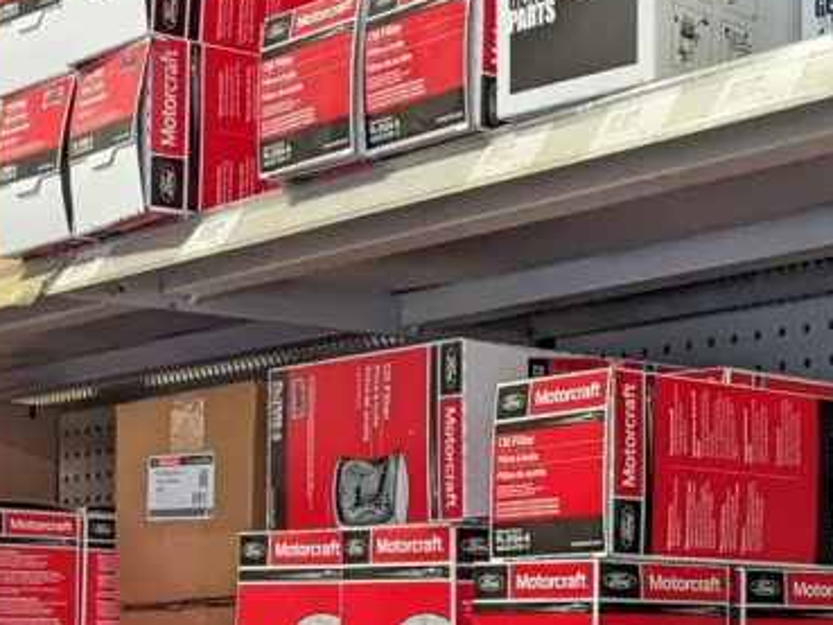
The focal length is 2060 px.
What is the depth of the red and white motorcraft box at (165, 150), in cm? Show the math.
Edge pixels: (65, 143), (257, 143)
Real size ≈ 18.0 cm
Size in the image = 257 − 65 = 192 px
Distance = focal length × real size / size in the image = 2060 × 18.0 / 192 = 193.1 cm
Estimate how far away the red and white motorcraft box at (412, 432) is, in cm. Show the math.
Edge pixels: (272, 371), (550, 371)
Real size ≈ 24.1 cm
Size in the image = 550 − 272 = 278 px
Distance = focal length × real size / size in the image = 2060 × 24.1 / 278 = 178.6 cm
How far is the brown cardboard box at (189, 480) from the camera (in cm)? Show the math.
Edge pixels: (192, 390), (192, 603)
Real size ≈ 22.4 cm
Size in the image = 603 − 390 = 213 px
Distance = focal length × real size / size in the image = 2060 × 22.4 / 213 = 216.6 cm
